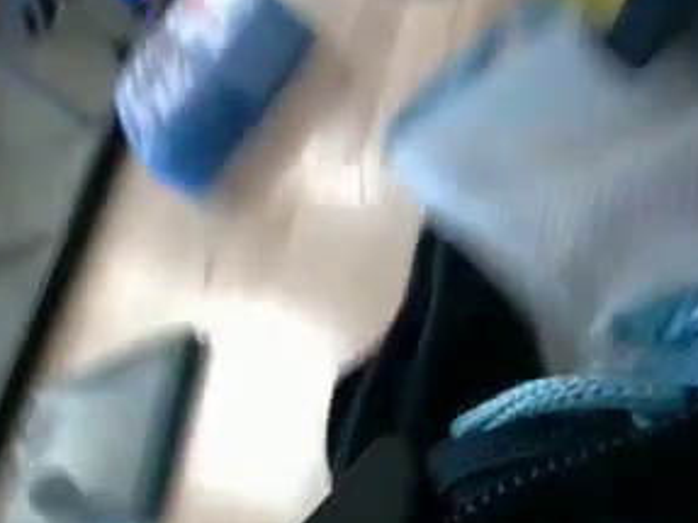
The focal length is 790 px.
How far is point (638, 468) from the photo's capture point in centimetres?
9.0

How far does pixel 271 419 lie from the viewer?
0.366 metres

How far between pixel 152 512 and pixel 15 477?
0.193 meters

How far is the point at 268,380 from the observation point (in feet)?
1.257

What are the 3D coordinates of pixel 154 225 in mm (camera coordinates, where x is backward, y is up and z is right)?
(-584, 26, -143)

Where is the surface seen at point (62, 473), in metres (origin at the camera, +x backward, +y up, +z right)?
(-0.488, -0.134, -0.182)

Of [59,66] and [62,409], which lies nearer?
[62,409]

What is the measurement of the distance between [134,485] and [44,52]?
12.456 feet

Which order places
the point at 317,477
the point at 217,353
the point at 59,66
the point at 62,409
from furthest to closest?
the point at 59,66, the point at 62,409, the point at 217,353, the point at 317,477

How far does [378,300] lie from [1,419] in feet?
1.236

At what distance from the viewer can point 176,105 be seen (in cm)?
51.6

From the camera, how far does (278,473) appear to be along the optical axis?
34.4 cm

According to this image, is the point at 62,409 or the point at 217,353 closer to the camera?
the point at 217,353

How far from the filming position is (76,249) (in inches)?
25.64

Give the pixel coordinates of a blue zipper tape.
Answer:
[572, 409]

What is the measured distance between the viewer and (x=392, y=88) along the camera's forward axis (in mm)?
433

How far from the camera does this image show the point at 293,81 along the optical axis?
0.532m

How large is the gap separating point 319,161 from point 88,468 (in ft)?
0.749
